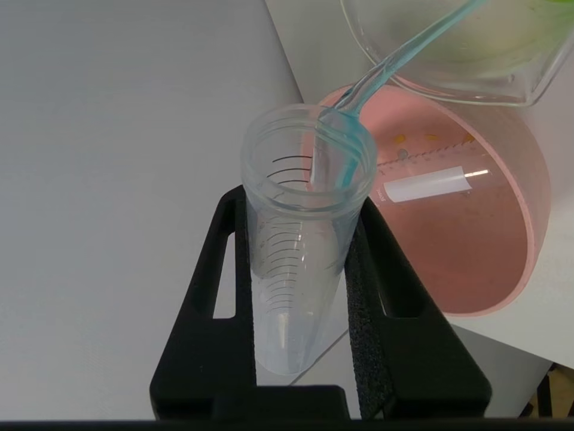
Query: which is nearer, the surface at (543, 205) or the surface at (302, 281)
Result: The surface at (302, 281)
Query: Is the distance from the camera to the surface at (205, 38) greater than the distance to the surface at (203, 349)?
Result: Yep
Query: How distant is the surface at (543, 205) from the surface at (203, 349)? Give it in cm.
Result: 17.6 centimeters
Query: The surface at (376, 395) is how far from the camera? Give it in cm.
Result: 7.5 centimeters
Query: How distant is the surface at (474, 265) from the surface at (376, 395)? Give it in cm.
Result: 19.6 centimeters
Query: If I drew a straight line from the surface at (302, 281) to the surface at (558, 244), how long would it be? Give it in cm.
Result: 20.9 centimeters
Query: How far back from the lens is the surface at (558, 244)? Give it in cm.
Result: 24.9 centimeters
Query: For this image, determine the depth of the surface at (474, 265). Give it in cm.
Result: 24.4 centimeters
